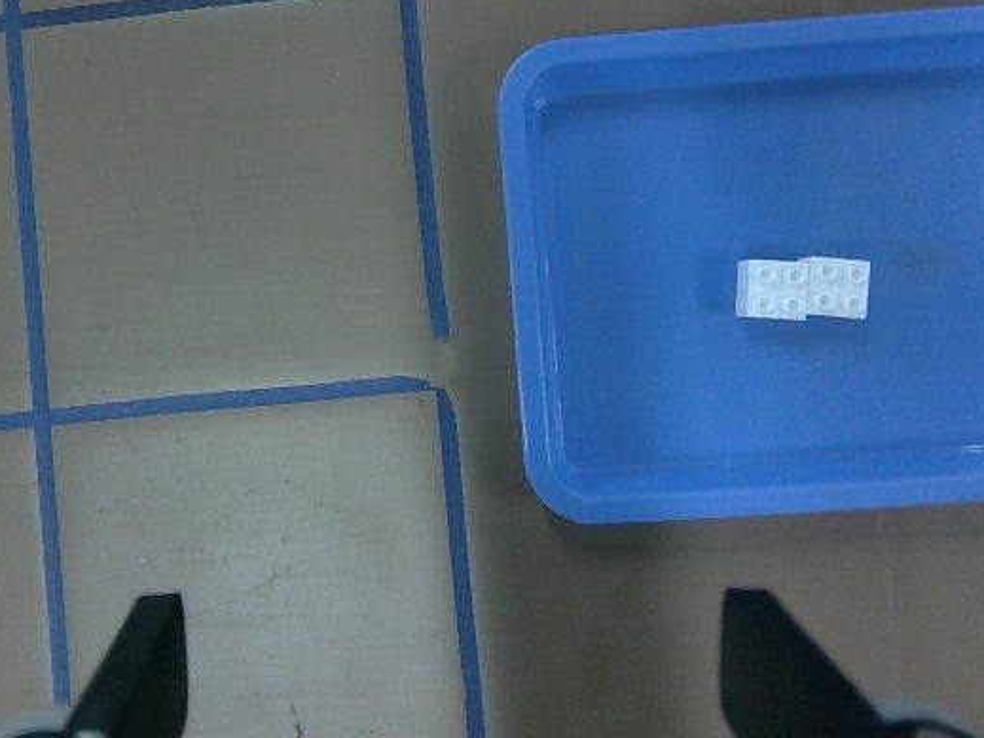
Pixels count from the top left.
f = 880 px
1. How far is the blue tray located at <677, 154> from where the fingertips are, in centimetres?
~40.3 centimetres
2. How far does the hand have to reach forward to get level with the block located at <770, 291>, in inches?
~12.9 inches
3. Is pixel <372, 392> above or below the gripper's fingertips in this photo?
Above
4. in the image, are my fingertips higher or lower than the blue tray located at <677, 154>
Lower
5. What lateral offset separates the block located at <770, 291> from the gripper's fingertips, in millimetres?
Right: 198 millimetres
